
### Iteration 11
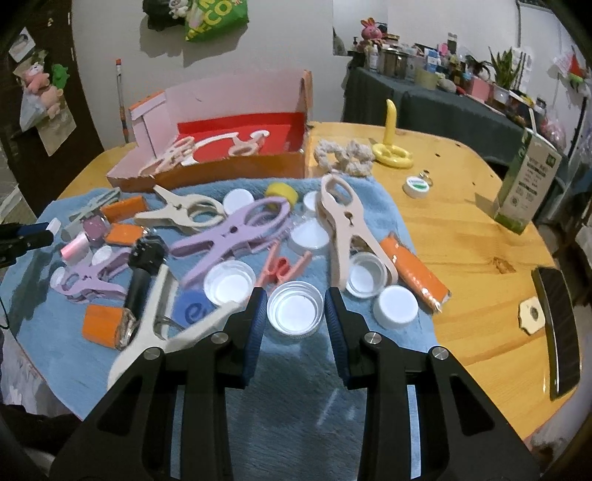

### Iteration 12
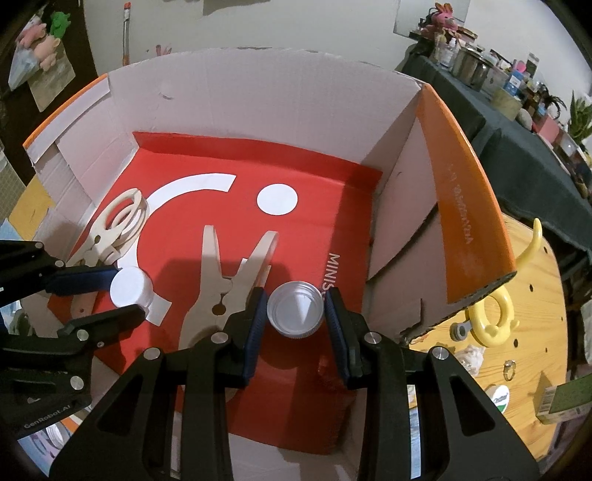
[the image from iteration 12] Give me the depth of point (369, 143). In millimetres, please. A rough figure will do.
It's roughly 153 mm from the lens.
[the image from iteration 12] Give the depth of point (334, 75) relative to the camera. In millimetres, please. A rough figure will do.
Roughly 118 mm from the viewpoint.
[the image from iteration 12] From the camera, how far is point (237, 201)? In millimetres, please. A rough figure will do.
Around 179 mm.
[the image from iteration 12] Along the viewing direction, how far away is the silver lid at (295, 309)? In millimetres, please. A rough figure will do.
121 mm, roughly.
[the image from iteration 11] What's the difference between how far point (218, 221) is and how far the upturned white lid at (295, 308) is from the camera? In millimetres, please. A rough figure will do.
Roughly 73 mm.
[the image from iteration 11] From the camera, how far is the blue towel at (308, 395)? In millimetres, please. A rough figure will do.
About 116 mm.
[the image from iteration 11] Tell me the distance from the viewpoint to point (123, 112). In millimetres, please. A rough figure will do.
Close to 1021 mm.
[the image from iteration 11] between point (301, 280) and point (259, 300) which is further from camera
My answer is point (301, 280).
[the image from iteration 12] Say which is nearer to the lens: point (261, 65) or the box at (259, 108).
The nearer one is point (261, 65).
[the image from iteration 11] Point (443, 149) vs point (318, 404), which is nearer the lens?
The nearer one is point (318, 404).
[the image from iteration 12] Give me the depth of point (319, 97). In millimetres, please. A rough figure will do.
About 134 mm from the camera.
